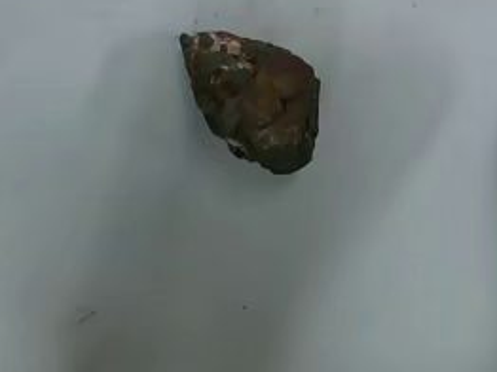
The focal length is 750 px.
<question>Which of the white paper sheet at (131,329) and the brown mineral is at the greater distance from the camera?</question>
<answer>The white paper sheet sits farther back.</answer>
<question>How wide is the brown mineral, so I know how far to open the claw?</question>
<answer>Best guess: 1.9 centimetres.</answer>
